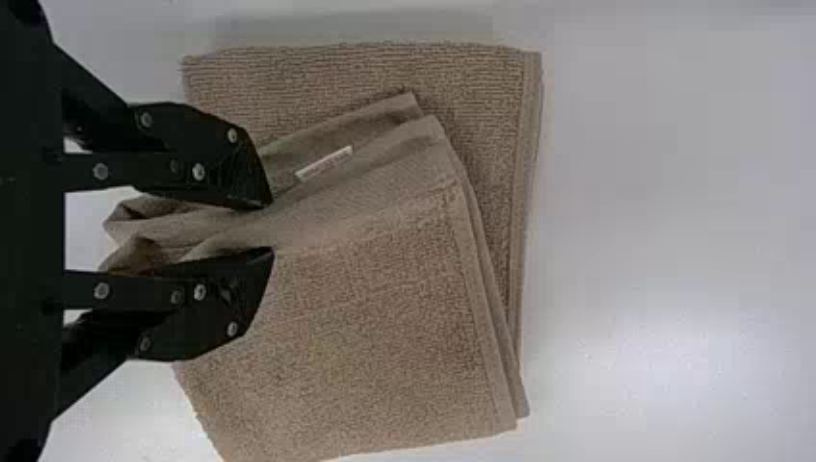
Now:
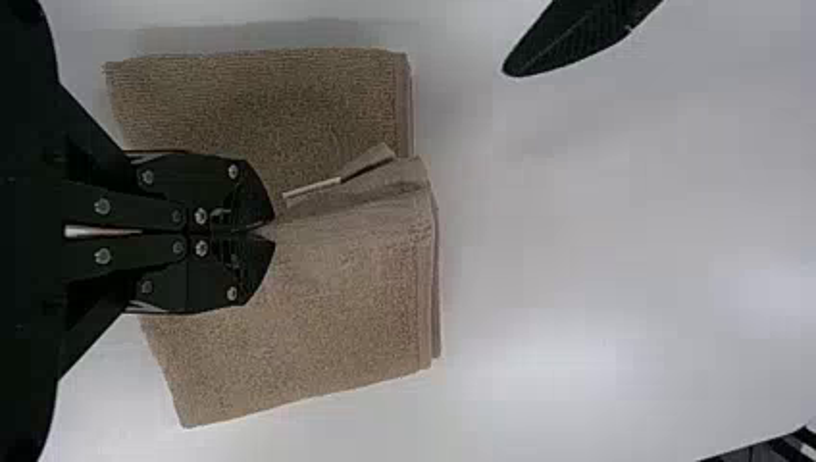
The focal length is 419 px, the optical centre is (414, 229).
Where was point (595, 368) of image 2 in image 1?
out of view
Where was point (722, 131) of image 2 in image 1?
out of view
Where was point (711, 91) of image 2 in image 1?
out of view
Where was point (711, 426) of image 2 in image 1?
out of view
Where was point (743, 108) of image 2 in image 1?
out of view
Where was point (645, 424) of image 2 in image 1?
out of view
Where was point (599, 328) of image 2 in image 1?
out of view
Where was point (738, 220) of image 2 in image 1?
out of view
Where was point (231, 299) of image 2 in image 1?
on the gripper
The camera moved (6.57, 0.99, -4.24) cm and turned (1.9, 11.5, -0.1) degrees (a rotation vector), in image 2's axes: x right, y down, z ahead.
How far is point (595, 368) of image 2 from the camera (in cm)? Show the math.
Match in image 1: out of view, so can't triangulate
Estimated depth ≈ 38.7 cm
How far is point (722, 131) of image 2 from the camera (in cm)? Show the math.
Match in image 1: out of view, so can't triangulate
Estimated depth ≈ 35.8 cm
